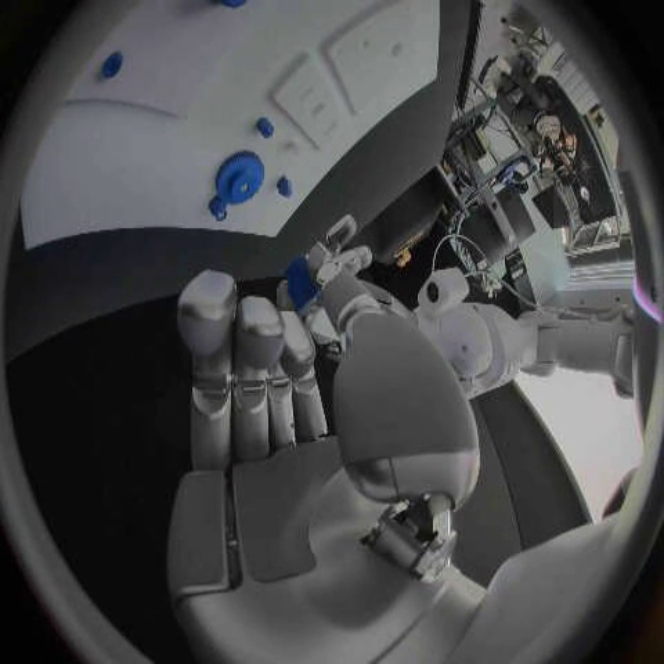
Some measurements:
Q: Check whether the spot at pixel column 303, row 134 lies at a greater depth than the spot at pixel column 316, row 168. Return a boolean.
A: false
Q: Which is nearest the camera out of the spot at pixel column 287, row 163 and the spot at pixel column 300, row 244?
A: the spot at pixel column 287, row 163
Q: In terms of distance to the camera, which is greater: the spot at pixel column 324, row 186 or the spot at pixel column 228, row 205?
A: the spot at pixel column 324, row 186
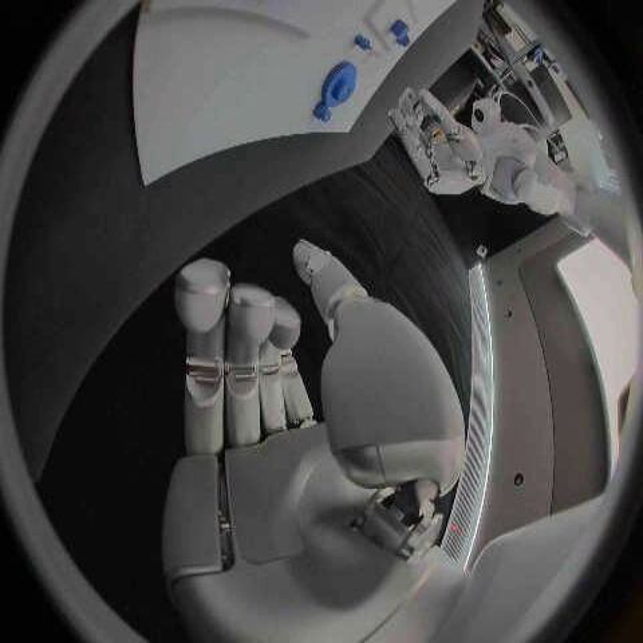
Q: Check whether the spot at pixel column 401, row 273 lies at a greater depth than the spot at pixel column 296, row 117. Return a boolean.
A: true
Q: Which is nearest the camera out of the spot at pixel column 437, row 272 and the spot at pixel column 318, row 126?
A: the spot at pixel column 318, row 126
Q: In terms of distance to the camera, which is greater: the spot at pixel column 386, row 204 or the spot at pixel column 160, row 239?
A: the spot at pixel column 386, row 204
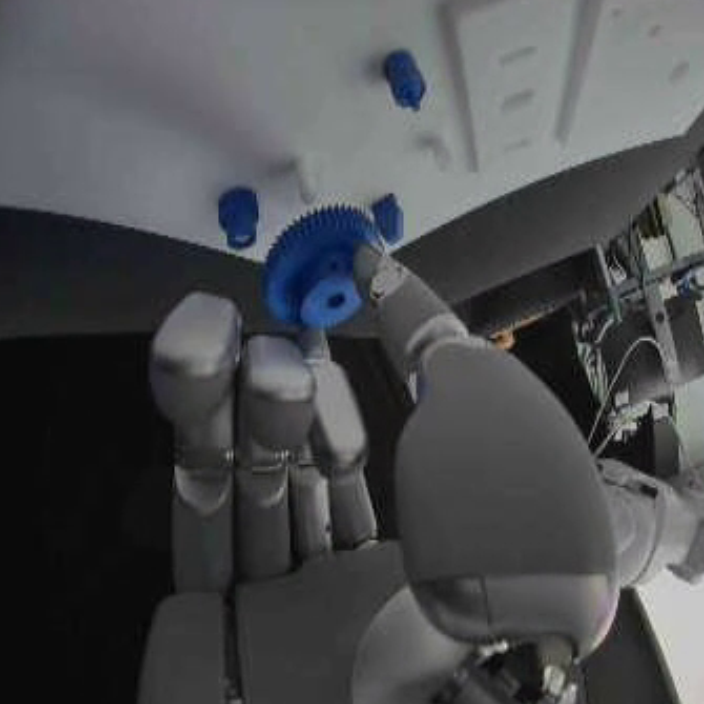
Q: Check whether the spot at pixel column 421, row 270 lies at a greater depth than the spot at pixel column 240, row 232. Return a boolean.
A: true
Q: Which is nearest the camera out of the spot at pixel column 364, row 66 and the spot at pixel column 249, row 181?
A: the spot at pixel column 364, row 66
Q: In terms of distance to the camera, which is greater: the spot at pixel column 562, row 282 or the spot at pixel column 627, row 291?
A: the spot at pixel column 562, row 282
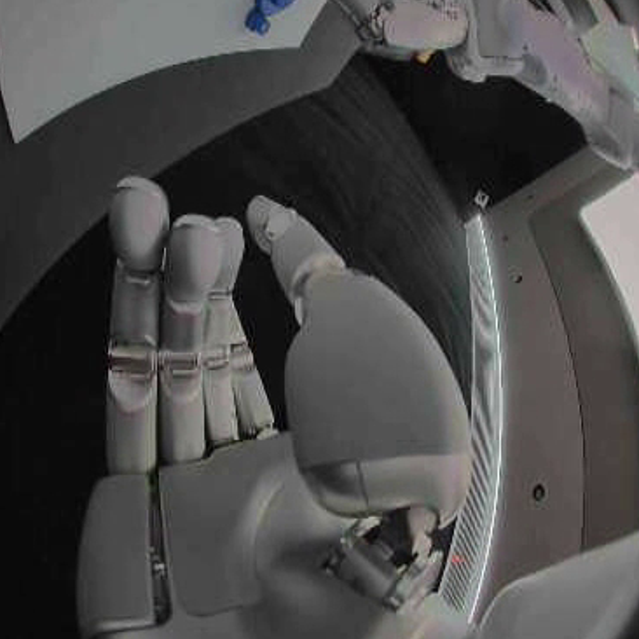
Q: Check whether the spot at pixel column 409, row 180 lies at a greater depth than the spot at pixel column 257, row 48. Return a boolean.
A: true
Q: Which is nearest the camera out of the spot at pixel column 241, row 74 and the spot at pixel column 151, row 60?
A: the spot at pixel column 151, row 60
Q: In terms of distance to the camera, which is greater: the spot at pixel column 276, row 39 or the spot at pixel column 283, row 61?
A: the spot at pixel column 283, row 61
